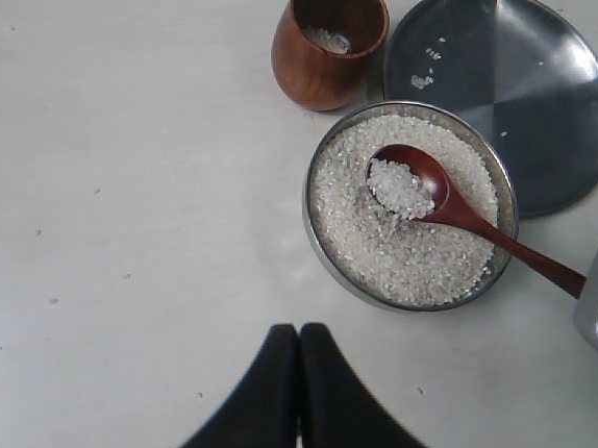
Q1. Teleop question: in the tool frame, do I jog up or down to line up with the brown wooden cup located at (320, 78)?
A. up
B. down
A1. A

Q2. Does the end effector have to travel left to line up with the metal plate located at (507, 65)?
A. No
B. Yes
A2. A

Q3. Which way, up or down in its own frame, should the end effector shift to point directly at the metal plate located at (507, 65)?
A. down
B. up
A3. B

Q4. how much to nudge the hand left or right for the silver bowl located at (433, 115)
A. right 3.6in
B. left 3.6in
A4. A

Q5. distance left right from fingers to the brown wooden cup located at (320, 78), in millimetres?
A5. right 17mm

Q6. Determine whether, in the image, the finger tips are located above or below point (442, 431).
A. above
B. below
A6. A

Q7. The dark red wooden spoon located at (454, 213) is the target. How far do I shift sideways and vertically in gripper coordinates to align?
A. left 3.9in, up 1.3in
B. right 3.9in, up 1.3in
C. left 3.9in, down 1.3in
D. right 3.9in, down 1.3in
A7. D

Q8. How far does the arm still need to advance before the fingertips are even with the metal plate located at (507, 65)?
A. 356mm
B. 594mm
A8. A

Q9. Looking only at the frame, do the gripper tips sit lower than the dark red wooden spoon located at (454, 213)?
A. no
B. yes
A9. B

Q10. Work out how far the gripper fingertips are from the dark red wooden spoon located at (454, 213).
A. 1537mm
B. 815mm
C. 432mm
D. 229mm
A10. D

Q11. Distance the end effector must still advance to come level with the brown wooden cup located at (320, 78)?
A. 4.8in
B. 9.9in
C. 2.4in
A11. B

